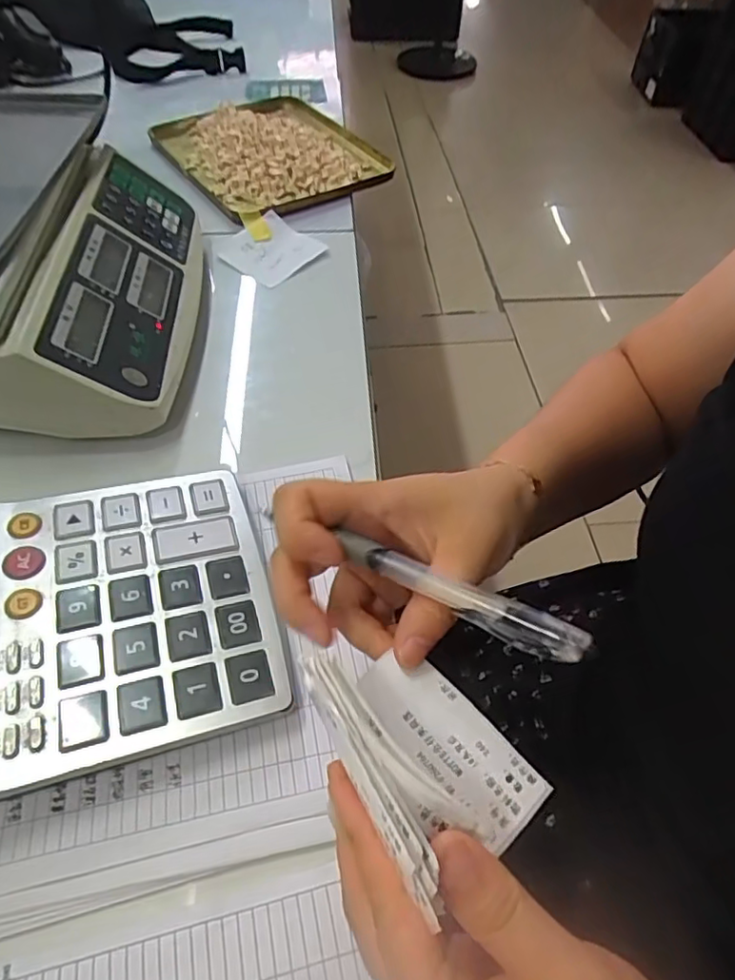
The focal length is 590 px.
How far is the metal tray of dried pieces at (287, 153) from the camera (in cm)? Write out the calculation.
Edge pixels: (149, 129), (393, 173)
Actual size ≈ 28.8 cm
Apparent size = √((393 - 149)² + (173 - 129)²) = 248 px
Depth = focal length · actual size / apparent size = 590 · 28.8 / 248 = 68.5 cm
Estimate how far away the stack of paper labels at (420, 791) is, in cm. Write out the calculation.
Edge pixels: (301, 660), (440, 924)
Actual size ≈ 9.6 cm
Apparent size = √((440 - 301)² + (924 - 660)²) = 298 px
Depth = focal length · actual size / apparent size = 590 · 9.6 / 298 = 19.0 cm
